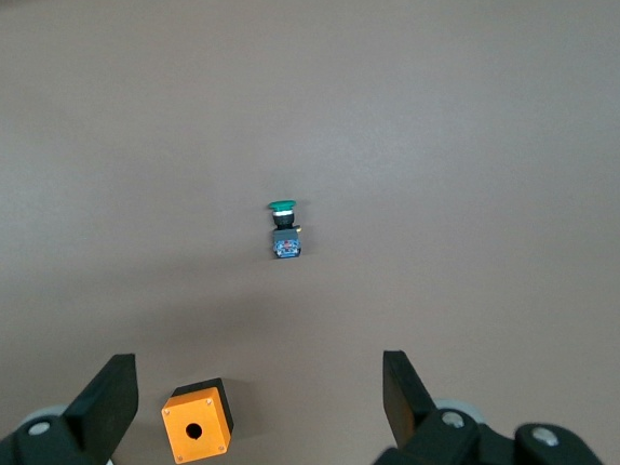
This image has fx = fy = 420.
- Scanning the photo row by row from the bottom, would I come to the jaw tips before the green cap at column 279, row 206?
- yes
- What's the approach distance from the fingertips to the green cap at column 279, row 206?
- ~41.2 cm
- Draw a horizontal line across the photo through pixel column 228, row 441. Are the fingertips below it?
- no
